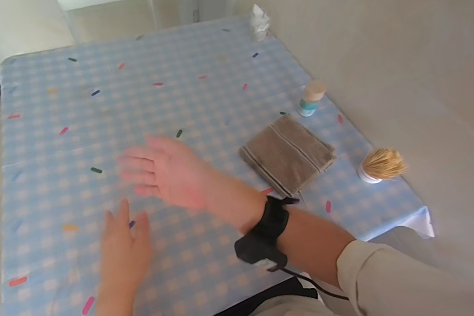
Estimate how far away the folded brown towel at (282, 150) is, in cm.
54.3
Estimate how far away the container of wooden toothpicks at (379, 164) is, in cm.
51.3
